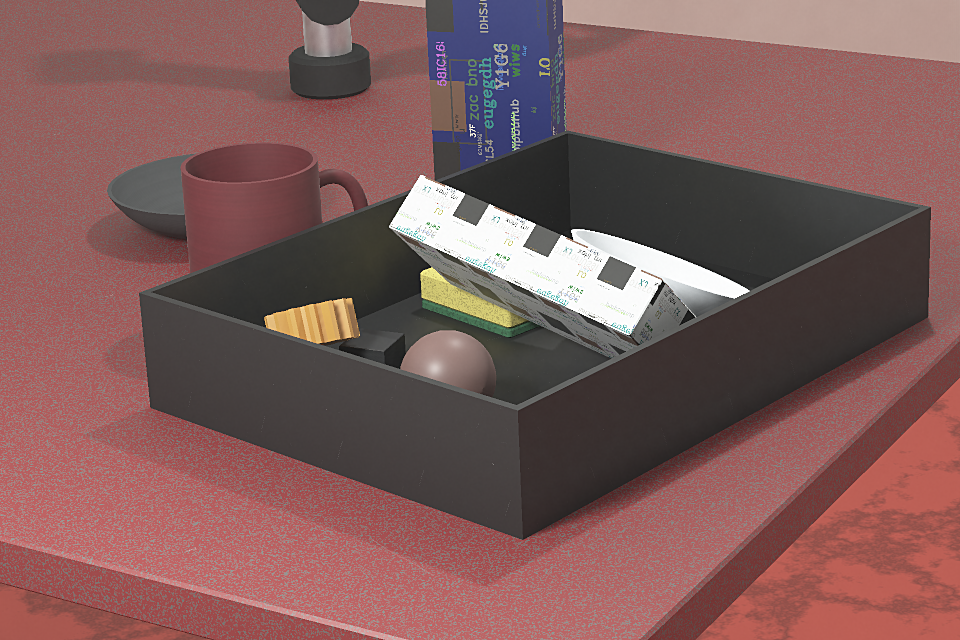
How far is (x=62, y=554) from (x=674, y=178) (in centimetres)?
55.8

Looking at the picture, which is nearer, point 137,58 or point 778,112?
point 778,112

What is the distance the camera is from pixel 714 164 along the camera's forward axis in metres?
1.639

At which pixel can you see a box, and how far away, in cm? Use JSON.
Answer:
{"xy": [536, 271], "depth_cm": 143.5}

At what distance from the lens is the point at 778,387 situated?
1.447 meters

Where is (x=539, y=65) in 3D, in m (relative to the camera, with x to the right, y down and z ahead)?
(0.042, -0.182, 1.732)

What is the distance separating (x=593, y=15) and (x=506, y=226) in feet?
9.446

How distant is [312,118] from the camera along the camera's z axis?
2.048 m

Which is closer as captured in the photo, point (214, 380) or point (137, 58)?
point (214, 380)

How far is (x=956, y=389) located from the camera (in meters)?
3.613

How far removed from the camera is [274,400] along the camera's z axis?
4.580 ft

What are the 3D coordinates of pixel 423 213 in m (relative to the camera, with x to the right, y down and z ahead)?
(-0.035, -0.065, 1.488)

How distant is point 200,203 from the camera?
1.539m

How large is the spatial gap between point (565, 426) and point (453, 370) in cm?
11.8

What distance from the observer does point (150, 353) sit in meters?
1.463

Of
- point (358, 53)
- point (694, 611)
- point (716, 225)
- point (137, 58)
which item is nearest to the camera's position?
point (694, 611)

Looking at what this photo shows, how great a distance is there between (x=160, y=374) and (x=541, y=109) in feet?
1.349

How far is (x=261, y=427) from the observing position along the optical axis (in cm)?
141.2
